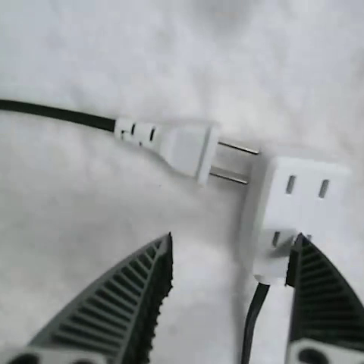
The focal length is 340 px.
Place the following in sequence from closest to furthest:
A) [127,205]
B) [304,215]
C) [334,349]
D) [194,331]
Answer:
[334,349], [304,215], [127,205], [194,331]

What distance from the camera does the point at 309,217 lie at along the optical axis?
0.404 feet

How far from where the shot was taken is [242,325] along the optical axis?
0.166 metres

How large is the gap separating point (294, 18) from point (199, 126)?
0.049 metres

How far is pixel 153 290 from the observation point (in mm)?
101

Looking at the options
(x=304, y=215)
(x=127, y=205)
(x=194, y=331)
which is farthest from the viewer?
(x=194, y=331)

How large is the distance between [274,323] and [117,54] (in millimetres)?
138

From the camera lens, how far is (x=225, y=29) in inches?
4.71

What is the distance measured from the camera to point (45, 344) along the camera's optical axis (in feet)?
0.259

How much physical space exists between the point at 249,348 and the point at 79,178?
4.53 inches

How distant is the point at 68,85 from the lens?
13.1 centimetres

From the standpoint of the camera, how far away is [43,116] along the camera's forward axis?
13.1 cm

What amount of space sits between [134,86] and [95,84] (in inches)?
0.57

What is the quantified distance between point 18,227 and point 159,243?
0.240 ft

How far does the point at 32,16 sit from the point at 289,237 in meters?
0.121

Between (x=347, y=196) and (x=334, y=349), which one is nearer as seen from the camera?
(x=334, y=349)

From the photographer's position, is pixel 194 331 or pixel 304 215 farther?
pixel 194 331

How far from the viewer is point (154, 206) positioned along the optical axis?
0.146 m

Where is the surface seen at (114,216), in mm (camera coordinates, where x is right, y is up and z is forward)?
(-29, -15, 149)

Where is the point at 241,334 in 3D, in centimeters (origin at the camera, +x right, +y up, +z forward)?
(2.9, -7.5, 16.8)

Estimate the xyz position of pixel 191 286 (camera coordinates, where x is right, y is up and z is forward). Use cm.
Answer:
(0.4, -4.9, 15.9)

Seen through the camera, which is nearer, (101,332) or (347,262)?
(101,332)

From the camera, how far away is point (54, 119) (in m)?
0.136
